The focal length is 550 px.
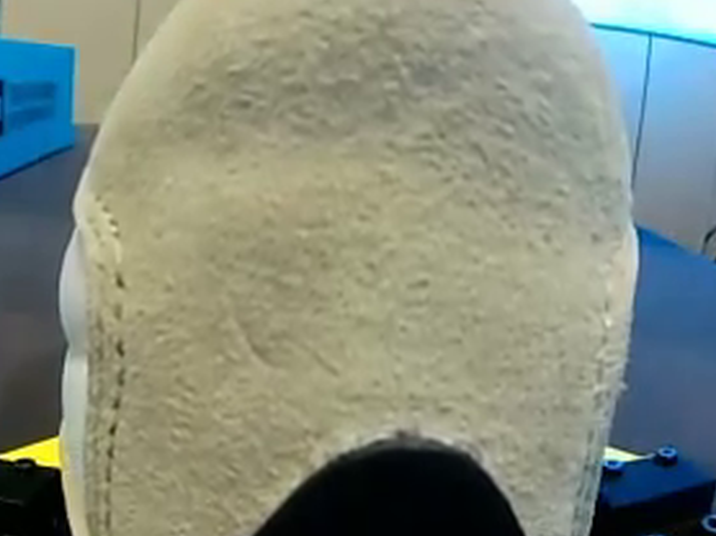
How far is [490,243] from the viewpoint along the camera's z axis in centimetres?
5.2

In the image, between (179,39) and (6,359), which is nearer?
(179,39)

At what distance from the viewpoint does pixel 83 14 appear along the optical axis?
83.52 inches

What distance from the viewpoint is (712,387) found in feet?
0.674

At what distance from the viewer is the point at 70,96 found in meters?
0.635

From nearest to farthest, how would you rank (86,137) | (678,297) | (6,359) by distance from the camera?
1. (6,359)
2. (678,297)
3. (86,137)

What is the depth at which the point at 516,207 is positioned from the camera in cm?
5.3

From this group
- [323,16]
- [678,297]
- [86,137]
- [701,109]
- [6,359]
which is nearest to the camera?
[323,16]

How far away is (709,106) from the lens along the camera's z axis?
216.3 cm

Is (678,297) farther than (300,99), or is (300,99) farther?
(678,297)

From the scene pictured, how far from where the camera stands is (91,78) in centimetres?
223.2

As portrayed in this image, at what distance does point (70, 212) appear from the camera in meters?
0.370

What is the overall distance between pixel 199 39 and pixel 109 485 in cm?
4.7

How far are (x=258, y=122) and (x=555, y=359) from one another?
0.038 meters

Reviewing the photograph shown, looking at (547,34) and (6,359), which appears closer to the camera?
(547,34)

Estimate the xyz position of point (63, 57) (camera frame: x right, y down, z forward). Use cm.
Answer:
(-37.5, -26.3, 58.3)

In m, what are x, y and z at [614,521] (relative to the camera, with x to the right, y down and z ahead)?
(0.037, 0.037, 0.067)

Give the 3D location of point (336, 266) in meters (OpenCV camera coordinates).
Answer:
(-0.002, 0.000, 0.050)

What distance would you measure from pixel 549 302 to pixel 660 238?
48.7 centimetres

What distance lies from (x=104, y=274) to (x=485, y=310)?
1.51 inches

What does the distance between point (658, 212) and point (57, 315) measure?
2685 mm

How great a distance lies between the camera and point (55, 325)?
0.208m

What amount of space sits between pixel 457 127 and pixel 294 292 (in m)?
0.022
